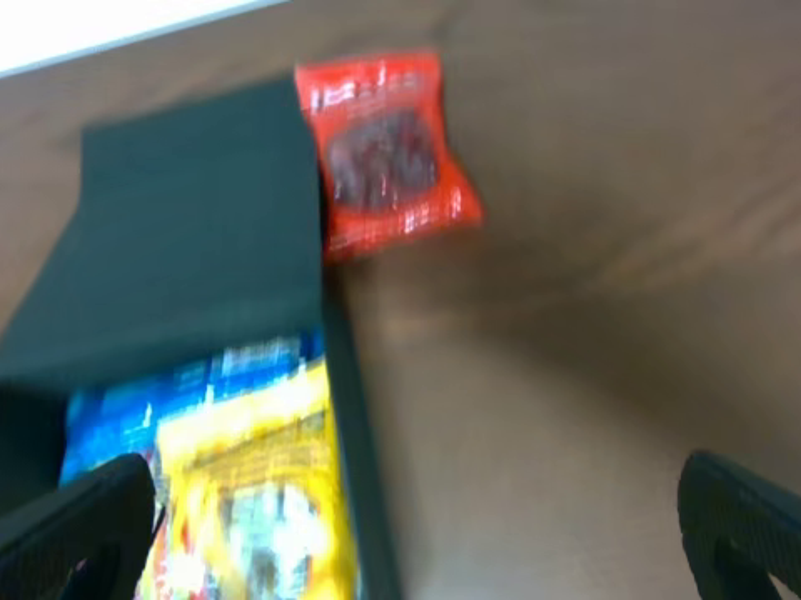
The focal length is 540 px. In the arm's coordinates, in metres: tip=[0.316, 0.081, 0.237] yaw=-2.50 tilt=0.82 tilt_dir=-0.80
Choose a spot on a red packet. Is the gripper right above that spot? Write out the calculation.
Red packet: pixel (397, 184)
Spot straight below the gripper: (466, 509)
Gap right in the image ~ -0.040 m
Gap up in the image ~ 0.211 m
Image right, in the arm's axes = (cos(yaw), sin(yaw)) = (cos(-2.50), sin(-2.50)) = (-0.801, -0.598)
Image up, in the arm's axes = (-sin(yaw), cos(yaw)) = (0.598, -0.801)
Move = gap right * image right + gap up * image up = -0.040 * (-0.801, -0.598) + 0.211 * (0.598, -0.801) = (0.158, -0.145) m
Goal = tip + move = (0.316, 0.081) + (0.158, -0.145) = (0.474, -0.064) m
Length of the move = sqrt(0.158**2 + (-0.145)**2) = 0.214 m
Lined up (within 0.02 m)? 0.214 >= 0.02, so no
